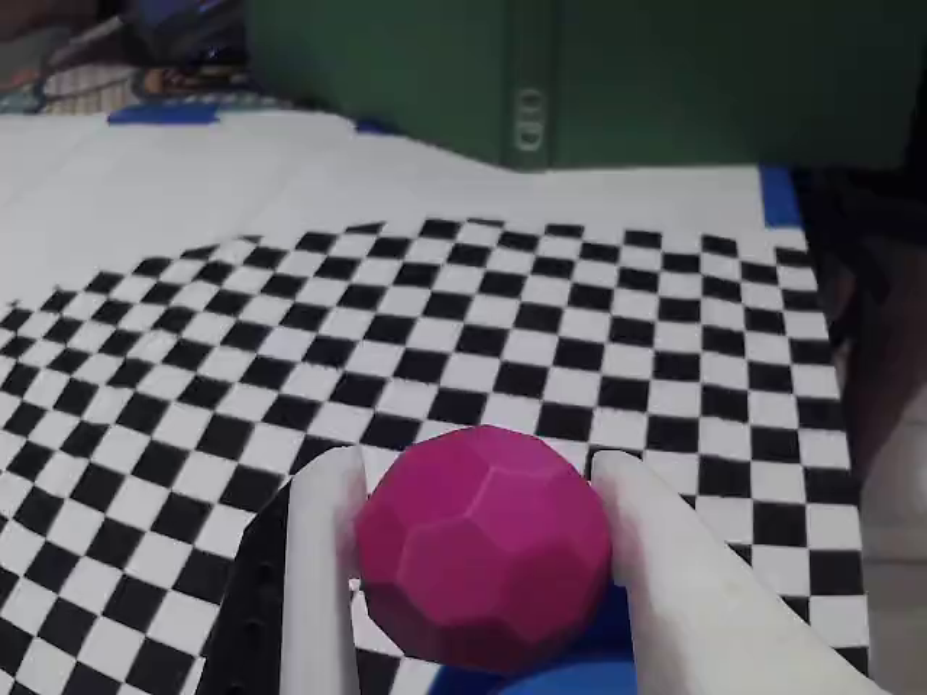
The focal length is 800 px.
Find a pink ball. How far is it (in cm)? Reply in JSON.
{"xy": [484, 543], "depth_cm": 9.4}
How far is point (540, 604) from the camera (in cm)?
9.5
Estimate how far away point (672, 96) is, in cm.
43.7
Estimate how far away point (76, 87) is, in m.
0.604
